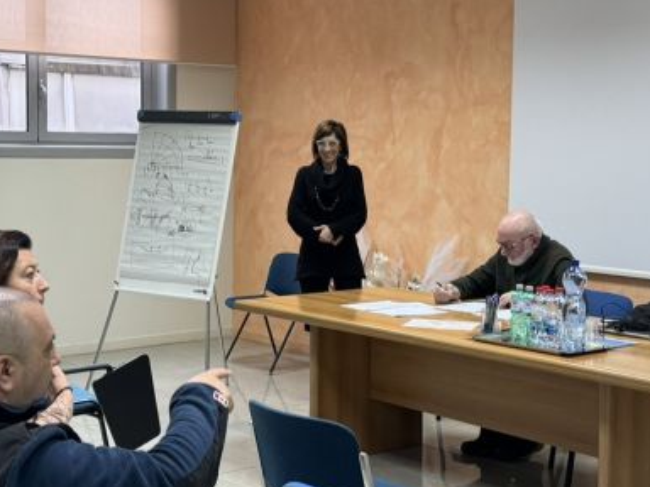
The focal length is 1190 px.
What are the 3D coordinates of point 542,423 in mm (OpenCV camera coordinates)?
(842, 700, 4630)

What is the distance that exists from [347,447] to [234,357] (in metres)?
5.24

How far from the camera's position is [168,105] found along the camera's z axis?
8614mm

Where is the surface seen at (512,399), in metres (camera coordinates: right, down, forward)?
(0.74, 0.62, 4.74)

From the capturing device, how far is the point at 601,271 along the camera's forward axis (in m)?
6.32

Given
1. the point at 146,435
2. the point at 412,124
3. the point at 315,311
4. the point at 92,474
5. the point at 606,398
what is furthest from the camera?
the point at 412,124

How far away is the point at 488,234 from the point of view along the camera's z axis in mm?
6986

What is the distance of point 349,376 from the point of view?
543 centimetres

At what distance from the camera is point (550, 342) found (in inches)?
165

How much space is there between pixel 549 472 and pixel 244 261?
409 cm

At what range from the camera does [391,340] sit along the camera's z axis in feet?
16.8

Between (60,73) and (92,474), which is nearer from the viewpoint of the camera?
(92,474)

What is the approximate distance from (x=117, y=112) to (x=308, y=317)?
3989mm

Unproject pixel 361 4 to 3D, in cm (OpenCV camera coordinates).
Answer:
(23, -156, 776)

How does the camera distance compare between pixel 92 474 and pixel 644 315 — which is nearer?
pixel 92 474

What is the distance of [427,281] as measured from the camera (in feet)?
23.7

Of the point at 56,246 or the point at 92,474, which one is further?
the point at 56,246

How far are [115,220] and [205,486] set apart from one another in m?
6.43

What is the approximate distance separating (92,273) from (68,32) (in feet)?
5.37

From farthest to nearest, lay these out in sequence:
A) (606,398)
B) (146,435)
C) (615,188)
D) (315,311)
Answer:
(615,188)
(315,311)
(606,398)
(146,435)

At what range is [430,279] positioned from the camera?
722cm

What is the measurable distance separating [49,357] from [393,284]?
5.53 meters

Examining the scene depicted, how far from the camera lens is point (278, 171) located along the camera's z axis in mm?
8551
